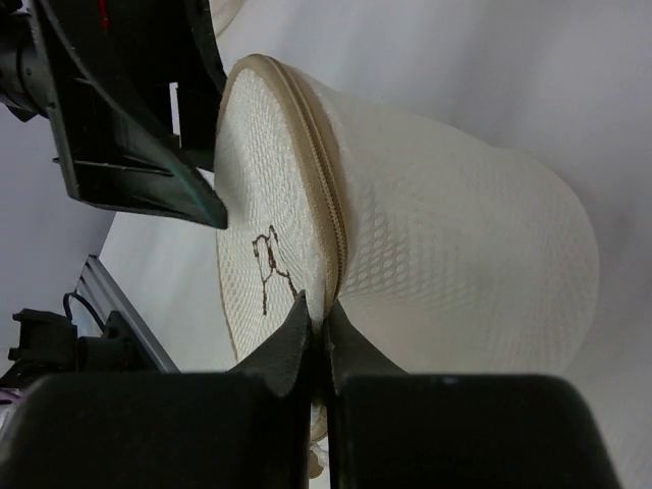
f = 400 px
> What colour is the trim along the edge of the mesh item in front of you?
The trim is tan.
> From this vantage point, how far off is the zip seen at (328,203), in inches? Format: JSON
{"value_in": 4.2}
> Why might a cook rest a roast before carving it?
To help it keep its juices.
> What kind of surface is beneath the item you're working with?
It is a plain, pale whitish surface.
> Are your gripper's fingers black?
Yes, they're black.
> how far the zip seen at (328,203) from the bag seen at (458,233)
I need it in inches. Format: JSON
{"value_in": 2.1}
> From this vantage point, how far off is the bag seen at (458,233), in inches? Format: JSON
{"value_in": 5.3}
